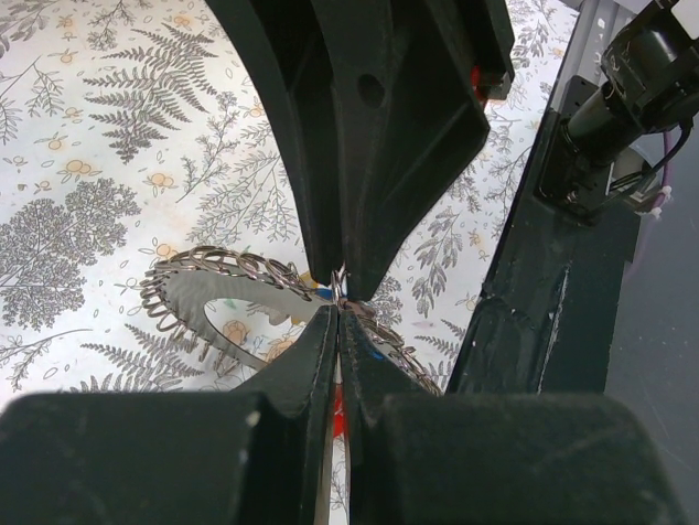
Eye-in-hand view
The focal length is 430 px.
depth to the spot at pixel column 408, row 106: 5.5 in.
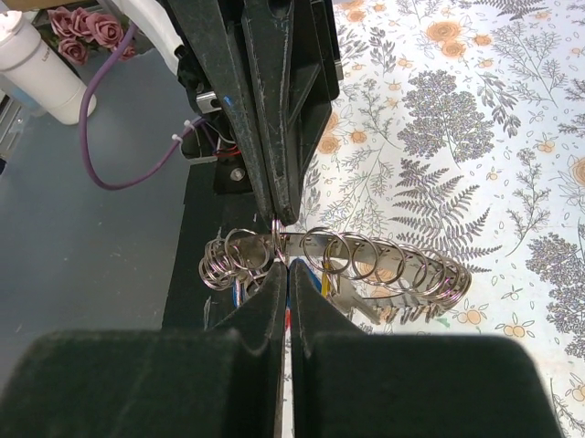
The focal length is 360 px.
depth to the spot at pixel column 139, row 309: 16.5 in.
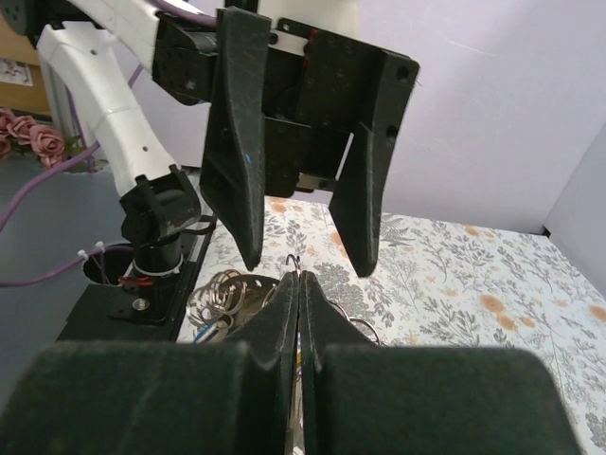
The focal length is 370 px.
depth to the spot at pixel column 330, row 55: 7.7 in.
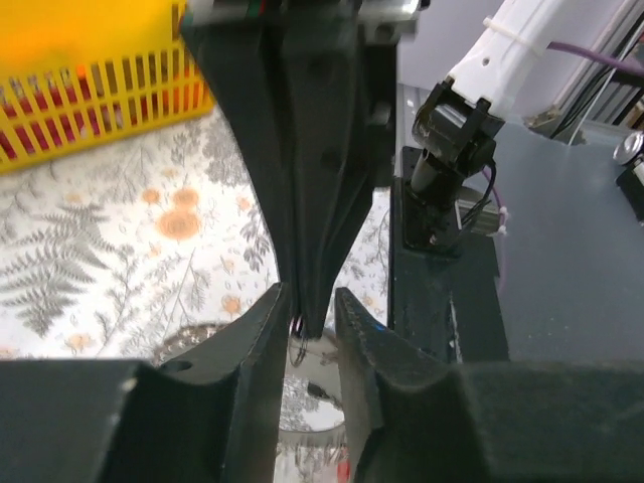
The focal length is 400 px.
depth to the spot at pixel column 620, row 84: 33.6 in.
